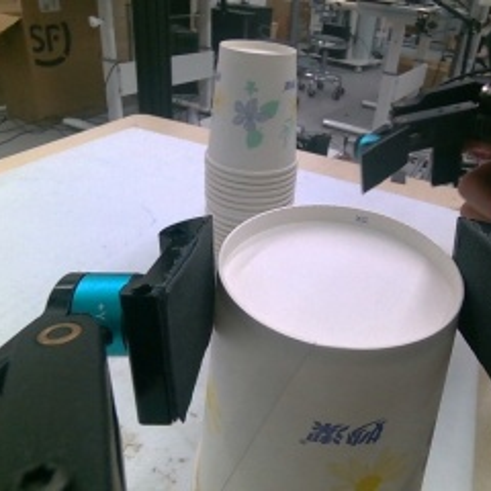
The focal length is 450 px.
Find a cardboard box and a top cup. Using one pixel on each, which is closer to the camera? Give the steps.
Cardboard box: at (46, 37), depth ≈ 216.1 cm
Top cup: at (254, 121), depth ≈ 30.1 cm
Depths: 30.1 < 216.1
Closer to the camera: top cup
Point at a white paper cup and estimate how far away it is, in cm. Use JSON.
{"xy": [340, 295], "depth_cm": 8.2}
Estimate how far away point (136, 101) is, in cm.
228.5
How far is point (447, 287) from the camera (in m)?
0.09
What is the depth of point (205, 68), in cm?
261.2
